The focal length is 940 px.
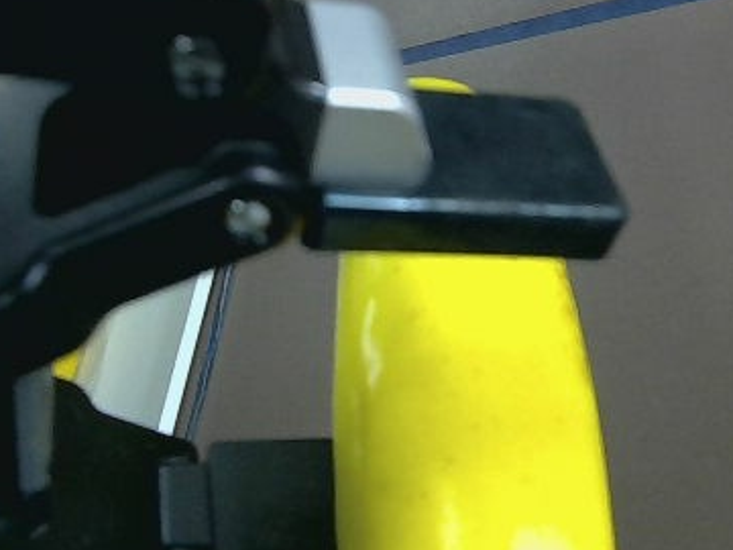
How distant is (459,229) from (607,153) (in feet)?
1.02

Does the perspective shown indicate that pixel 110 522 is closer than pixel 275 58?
No

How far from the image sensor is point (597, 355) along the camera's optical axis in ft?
1.21

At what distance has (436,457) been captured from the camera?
0.405 feet

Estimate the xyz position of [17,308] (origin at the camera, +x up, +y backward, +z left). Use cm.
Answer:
(-0.3, -9.6, 3.5)

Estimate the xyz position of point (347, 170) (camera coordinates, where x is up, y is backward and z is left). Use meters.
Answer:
(0.010, -0.093, 0.002)

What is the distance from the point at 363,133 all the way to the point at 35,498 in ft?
0.23

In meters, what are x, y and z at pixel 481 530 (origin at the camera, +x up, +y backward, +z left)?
(-0.032, -0.118, -0.014)

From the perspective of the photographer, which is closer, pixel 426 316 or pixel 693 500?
pixel 426 316

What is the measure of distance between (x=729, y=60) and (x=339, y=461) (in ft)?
0.95

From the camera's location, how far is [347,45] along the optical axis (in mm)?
94

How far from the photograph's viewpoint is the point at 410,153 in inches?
3.66

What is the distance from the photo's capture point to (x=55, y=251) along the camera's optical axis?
0.09 metres

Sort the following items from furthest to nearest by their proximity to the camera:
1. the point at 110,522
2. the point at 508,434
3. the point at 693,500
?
the point at 693,500 > the point at 110,522 > the point at 508,434

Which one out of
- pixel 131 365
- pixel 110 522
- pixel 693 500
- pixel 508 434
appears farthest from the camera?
pixel 131 365

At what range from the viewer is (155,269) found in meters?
0.10

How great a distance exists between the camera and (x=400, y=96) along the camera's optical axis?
91 mm

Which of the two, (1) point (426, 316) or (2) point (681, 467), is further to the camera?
(2) point (681, 467)

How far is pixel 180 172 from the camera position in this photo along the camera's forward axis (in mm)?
92

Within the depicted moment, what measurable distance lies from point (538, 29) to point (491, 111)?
352 mm

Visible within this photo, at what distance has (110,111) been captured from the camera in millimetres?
94

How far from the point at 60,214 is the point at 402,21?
439mm

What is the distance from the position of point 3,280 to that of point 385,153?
4.1 centimetres
